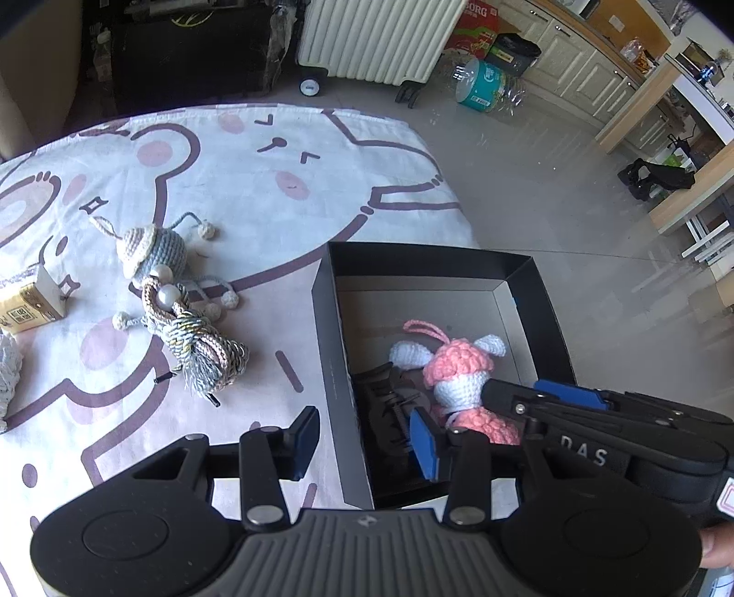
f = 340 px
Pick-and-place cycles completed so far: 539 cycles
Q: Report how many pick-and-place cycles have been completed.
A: 539 cycles have been completed so far.
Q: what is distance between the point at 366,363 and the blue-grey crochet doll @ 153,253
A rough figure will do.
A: 186 millimetres
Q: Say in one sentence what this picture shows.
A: A black gripper is held over a table with an open black box containing a pink and white crochet doll, with other small items to the left.
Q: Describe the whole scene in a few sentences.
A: A table covered with a white cartoon-print cloth holds an open black box with a pink crochet doll and a dark object inside, and a blue-grey crochet doll and a bundle of braided cord lie to its left. A black gripper with blue pads reaches in from the bottom, and part of a person's hand shows at the right edge. Behind the table are a white radiator, a shiny grey floor and pale kitchen cabinets.
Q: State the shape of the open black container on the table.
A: Rectangular, with raised sides
